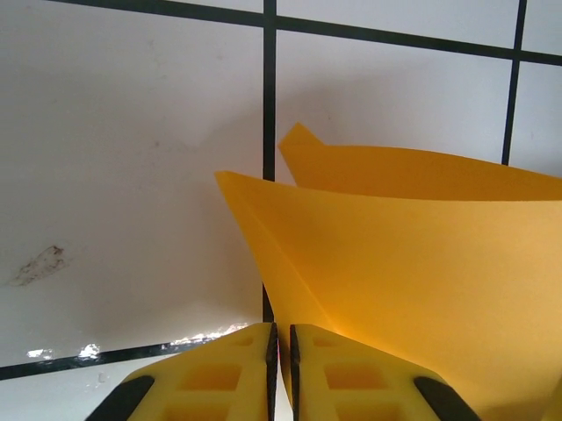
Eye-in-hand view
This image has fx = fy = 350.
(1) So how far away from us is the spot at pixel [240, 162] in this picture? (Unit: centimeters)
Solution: 10.7 centimeters
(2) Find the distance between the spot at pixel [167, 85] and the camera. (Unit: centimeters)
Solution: 9.7 centimeters
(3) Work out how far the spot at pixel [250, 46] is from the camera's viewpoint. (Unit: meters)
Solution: 0.103 meters
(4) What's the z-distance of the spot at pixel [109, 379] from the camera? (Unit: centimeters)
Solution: 10.5 centimeters
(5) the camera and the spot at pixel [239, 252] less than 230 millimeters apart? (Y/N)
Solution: Y
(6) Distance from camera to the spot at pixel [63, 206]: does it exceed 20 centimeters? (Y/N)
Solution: N
